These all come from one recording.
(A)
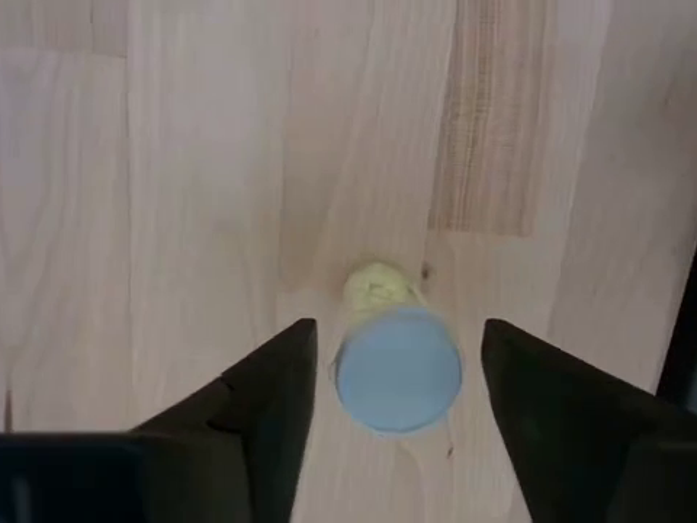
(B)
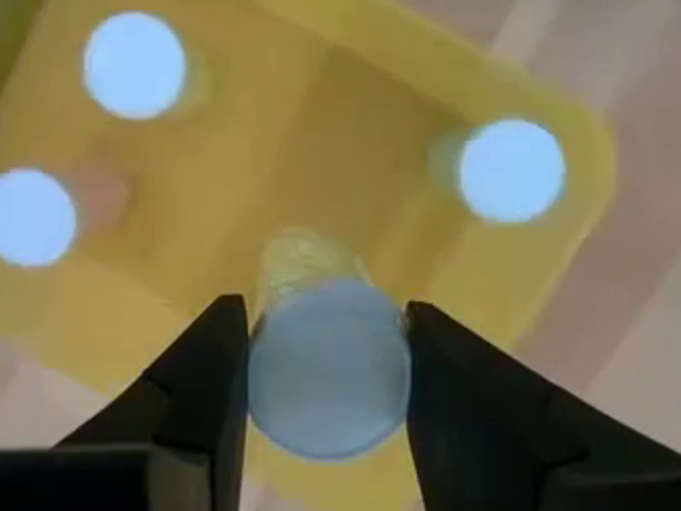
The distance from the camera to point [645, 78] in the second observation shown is 0.23 m.
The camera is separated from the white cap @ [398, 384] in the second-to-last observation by 0.10 m.
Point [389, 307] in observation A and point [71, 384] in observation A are 0.12 m apart.
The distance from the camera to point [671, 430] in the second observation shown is 0.25 m.
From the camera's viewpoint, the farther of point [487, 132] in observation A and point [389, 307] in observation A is point [487, 132] in observation A.
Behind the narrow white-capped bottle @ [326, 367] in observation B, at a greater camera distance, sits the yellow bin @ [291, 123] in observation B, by 0.13 m.
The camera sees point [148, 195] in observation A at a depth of 0.15 m.
